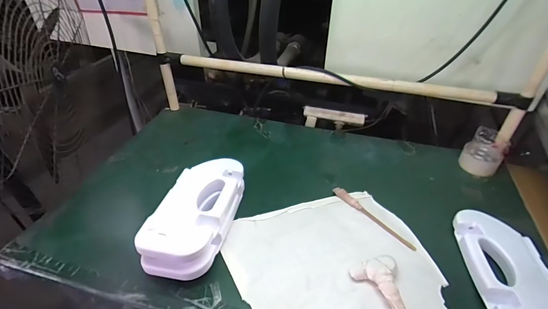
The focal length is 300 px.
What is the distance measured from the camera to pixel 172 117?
0.901 metres

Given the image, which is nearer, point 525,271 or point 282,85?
point 525,271

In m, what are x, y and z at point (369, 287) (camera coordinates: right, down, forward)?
(0.162, 0.225, 0.511)

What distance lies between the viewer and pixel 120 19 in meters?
0.956

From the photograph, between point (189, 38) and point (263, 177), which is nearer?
point (263, 177)

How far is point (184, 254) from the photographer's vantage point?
493mm

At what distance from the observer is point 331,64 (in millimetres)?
876

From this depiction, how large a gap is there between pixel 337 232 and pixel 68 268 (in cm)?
49.8

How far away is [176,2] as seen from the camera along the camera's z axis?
0.856m

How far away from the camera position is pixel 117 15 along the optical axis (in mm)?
947

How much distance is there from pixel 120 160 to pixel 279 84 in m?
0.675

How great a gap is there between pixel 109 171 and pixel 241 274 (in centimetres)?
43.8

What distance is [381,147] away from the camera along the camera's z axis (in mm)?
833

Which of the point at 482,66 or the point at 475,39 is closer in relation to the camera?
the point at 475,39

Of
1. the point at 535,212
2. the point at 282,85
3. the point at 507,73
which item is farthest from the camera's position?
the point at 282,85

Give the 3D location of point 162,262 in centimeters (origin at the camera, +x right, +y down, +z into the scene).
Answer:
(-18.0, 17.5, 50.0)

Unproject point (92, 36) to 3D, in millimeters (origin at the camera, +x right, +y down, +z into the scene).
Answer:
(-560, -364, 952)

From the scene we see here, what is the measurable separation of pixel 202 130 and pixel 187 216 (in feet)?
1.270

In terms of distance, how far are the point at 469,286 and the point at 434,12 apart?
0.598 m

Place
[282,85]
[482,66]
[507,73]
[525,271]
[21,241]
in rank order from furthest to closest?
[282,85] → [482,66] → [507,73] → [21,241] → [525,271]

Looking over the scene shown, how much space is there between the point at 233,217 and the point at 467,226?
46.2 cm

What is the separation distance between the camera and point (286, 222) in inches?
25.01

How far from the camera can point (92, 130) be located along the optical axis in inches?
41.31
